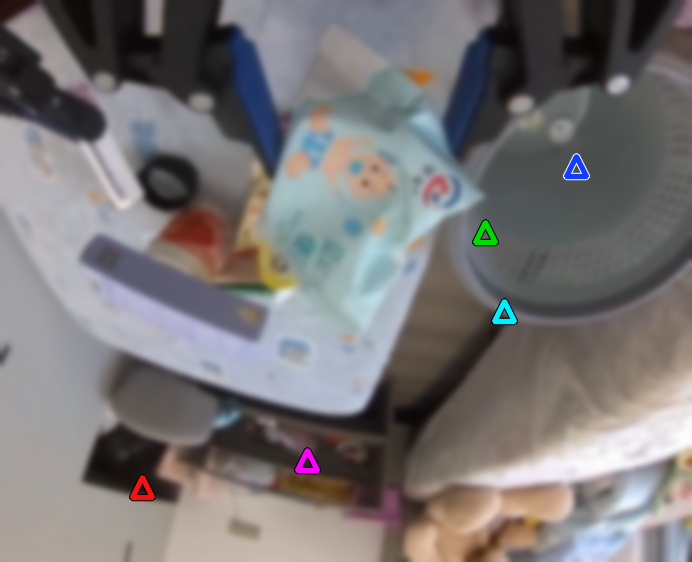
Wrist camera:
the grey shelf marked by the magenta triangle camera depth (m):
1.48
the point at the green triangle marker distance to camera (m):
0.30
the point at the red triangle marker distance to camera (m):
1.27
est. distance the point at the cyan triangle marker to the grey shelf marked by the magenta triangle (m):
1.50
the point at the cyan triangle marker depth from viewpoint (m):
0.29
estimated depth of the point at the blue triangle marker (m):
0.35
